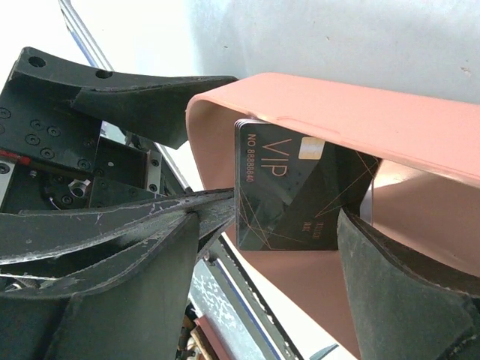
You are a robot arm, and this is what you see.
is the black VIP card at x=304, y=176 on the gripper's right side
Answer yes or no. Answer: yes
